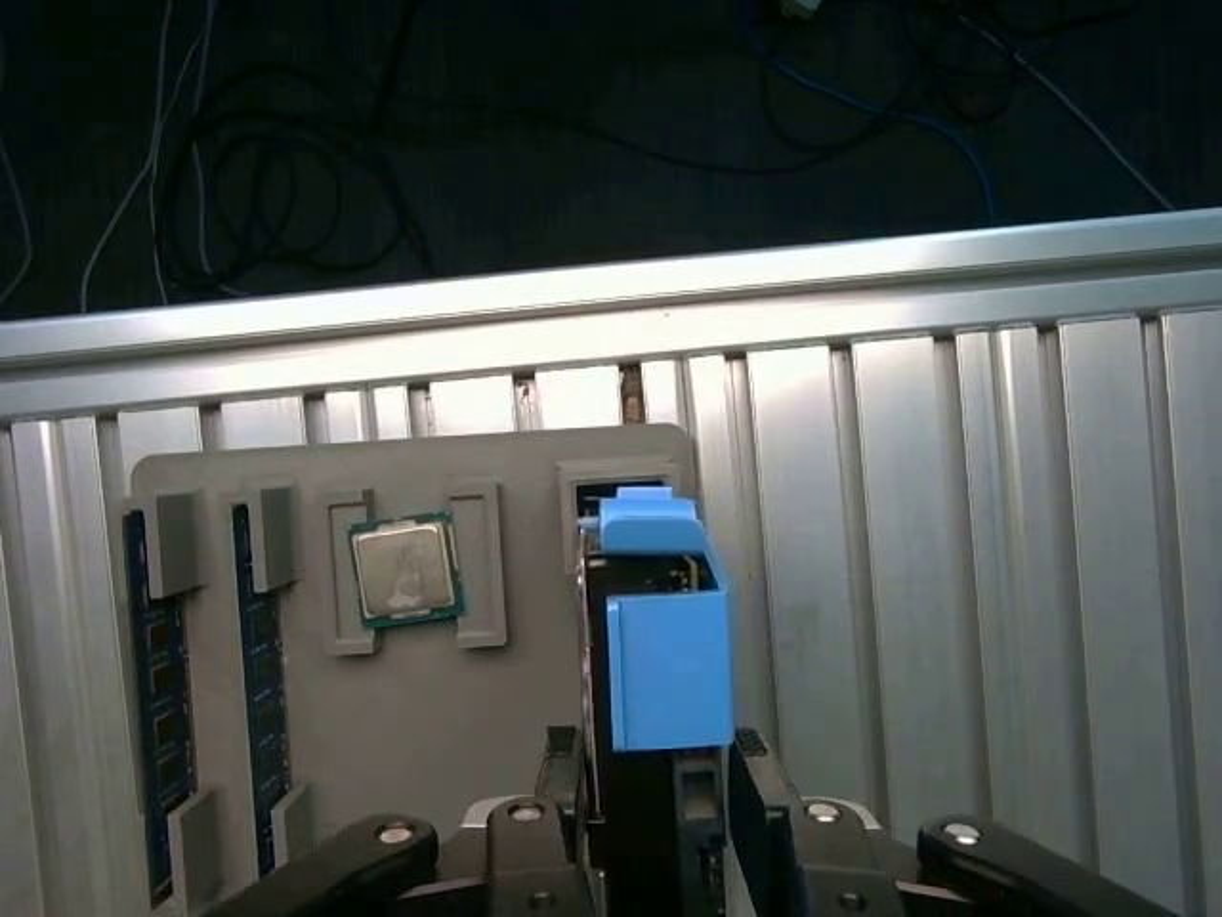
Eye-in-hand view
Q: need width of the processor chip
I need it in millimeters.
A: About 35 millimetres
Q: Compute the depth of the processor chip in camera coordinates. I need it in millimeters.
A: About 265 millimetres
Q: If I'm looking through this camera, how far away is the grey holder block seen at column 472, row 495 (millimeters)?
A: About 268 millimetres
